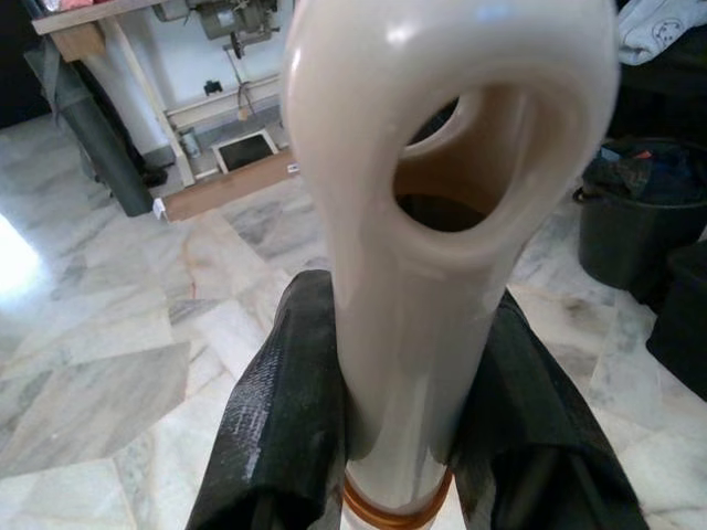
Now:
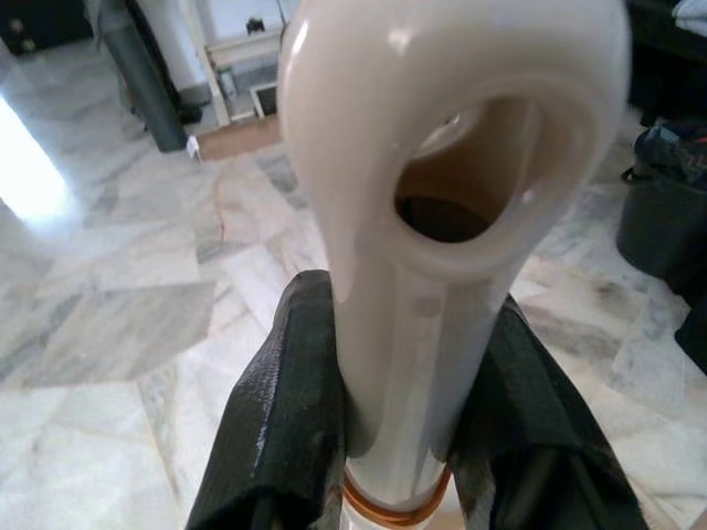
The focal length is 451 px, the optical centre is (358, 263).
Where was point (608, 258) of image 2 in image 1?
[573, 276]
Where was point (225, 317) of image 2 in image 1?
[202, 378]
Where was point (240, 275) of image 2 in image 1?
[214, 333]
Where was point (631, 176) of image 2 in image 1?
[581, 195]
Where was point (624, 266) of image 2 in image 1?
[589, 282]
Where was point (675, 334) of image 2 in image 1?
[646, 343]
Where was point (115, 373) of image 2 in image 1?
[89, 451]
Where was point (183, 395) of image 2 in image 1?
[163, 466]
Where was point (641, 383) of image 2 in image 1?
[620, 397]
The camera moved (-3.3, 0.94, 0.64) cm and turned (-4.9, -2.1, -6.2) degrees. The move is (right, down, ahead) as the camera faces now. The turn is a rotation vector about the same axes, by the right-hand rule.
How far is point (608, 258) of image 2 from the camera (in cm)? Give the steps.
Same point in image 1: (573, 276)
Lens distortion: small
Corrected for the turn = (573, 276) rotated by (4.9, 2.1, 6.2) degrees = (593, 262)
Shift in x = 593 - 608 = -15 px
Pixels from centre = 593 - 358 = 235 px
Depth = (focal length * move right - pixels from centre * move ahead) / shift = (451 * (-3.3) - 235 * 0.64) / (-15) = (-1488.3 - 150.4) / (-15) = -1638.7 / (-15) = 109.2 cm
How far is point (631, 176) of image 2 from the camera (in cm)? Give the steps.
Same point in image 1: (581, 195)
Lens distortion: small
Corrected for the turn = (581, 195) rotated by (4.9, 2.1, 6.2) degrees = (614, 180)
Shift in x = 614 - 631 = -17 px
Pixels from centre = 614 - 358 = 256 px
Depth = (focal length * move right - pixels from centre * move ahead) / shift = (451 * (-3.3) - 256 * 0.64) / (-17) = (-1488.3 - 163.84) / (-17) = -1652.14 / (-17) = 97.2 cm
